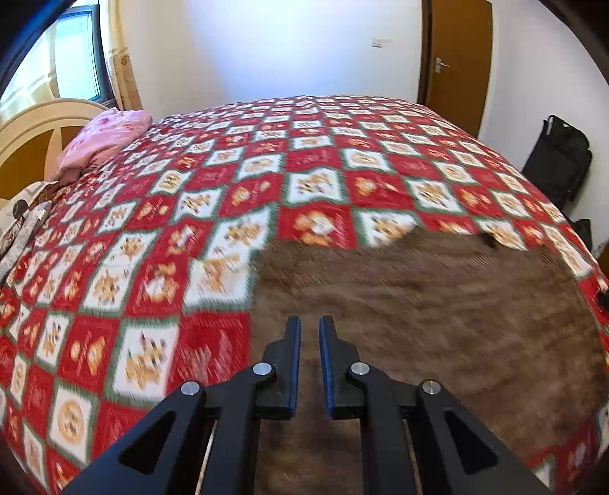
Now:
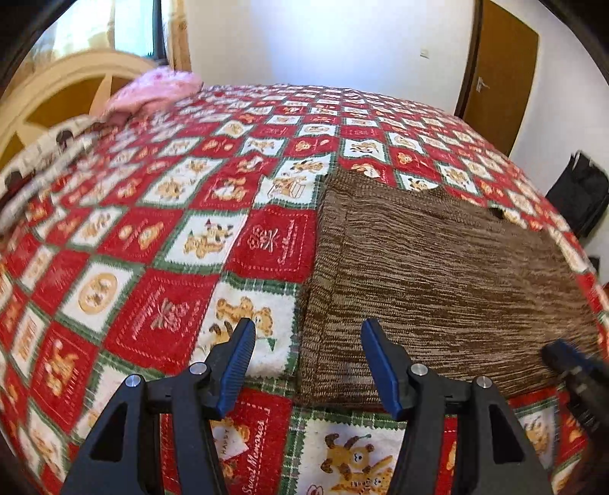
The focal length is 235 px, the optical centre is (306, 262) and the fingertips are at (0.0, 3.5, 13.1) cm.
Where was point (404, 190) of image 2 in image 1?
[366, 250]
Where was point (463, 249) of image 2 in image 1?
[446, 331]
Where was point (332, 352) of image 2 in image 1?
out of view
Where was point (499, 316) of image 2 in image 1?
[492, 421]
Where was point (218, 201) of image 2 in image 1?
[150, 303]
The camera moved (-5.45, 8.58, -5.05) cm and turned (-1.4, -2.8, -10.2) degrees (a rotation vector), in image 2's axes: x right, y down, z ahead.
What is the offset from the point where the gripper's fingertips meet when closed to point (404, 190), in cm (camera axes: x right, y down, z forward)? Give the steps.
Same point in image 1: (366, 250)
Lens distortion: too large to triangulate
Estimated depth ≈ 26.8 cm
Right of the camera ≈ 12.3 cm
Down from the camera ≈ -9.1 cm
From the fingertips = (right, down, depth) − fingertips = (12.3, -9.1, 26.8) − (0.0, 3.5, 13.1) = (12.3, -12.6, 13.7) cm
If I closed now, would that point be between the fingertips? no
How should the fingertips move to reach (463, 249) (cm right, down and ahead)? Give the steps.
Same point in image 1: (446, 331)
Lens distortion: too large to triangulate
Estimated depth ≈ 20.7 cm
Right of the camera ≈ 16.5 cm
Down from the camera ≈ -1.4 cm
From the fingertips = (right, down, depth) − fingertips = (16.5, -1.4, 20.7) − (0.0, 3.5, 13.1) = (16.5, -4.9, 7.6) cm
If I closed now, would that point be between the fingertips? no
